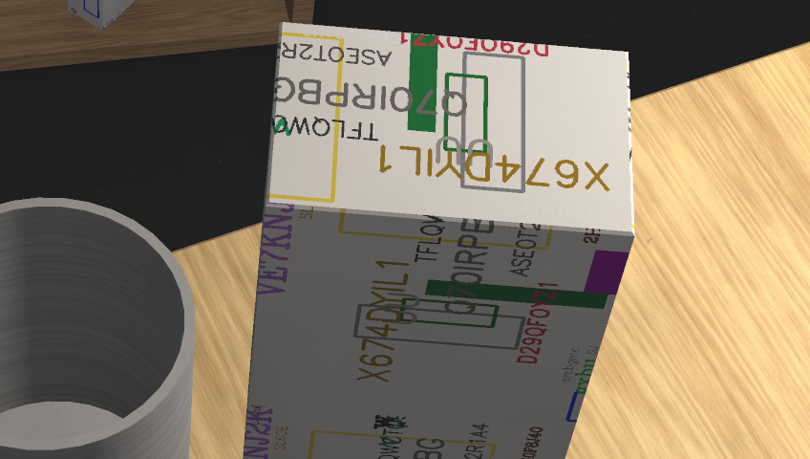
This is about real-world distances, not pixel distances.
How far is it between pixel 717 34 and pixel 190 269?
134.0 cm

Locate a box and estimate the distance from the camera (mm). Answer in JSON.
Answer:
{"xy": [436, 245], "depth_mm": 614}

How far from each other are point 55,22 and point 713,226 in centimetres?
124.0

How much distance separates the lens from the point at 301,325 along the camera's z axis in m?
0.648

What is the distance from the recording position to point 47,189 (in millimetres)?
1896

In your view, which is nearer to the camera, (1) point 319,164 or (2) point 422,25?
(1) point 319,164

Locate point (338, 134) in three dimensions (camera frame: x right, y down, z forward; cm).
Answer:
(-1.7, -2.5, 61.7)

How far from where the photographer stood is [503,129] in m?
0.623

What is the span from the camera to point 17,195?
189.0cm

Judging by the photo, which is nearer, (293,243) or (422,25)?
(293,243)

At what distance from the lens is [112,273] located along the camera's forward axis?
67.7 centimetres

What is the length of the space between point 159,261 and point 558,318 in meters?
0.111

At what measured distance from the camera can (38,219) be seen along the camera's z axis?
0.660 meters

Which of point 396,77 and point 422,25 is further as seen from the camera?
point 422,25

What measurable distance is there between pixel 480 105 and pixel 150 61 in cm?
137.9

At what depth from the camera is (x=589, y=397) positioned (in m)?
0.767

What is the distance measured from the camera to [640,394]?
0.769 metres

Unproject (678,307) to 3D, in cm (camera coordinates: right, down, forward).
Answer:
(9.2, 2.6, 79.1)
